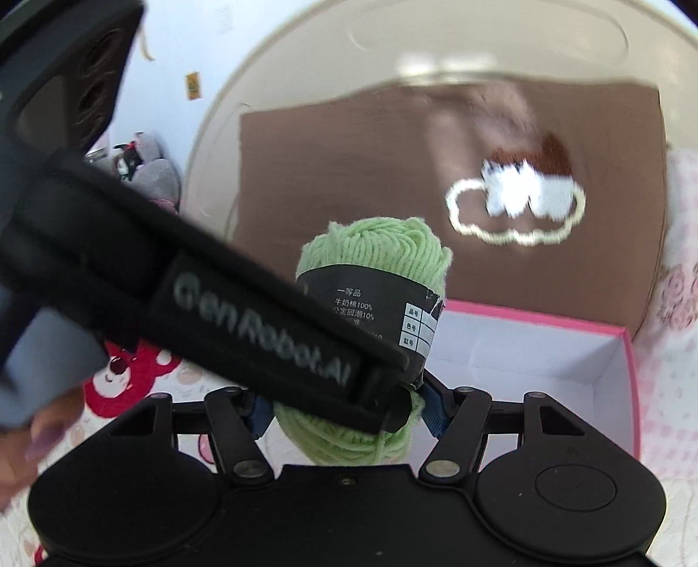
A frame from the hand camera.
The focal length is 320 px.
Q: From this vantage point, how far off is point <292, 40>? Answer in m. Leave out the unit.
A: 0.478
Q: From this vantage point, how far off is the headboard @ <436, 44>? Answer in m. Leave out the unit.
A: 0.355
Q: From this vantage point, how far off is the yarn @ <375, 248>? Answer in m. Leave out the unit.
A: 0.129
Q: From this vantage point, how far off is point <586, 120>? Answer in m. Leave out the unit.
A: 0.229
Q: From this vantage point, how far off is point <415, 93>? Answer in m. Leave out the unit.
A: 0.367
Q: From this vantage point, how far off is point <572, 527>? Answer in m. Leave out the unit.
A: 0.034
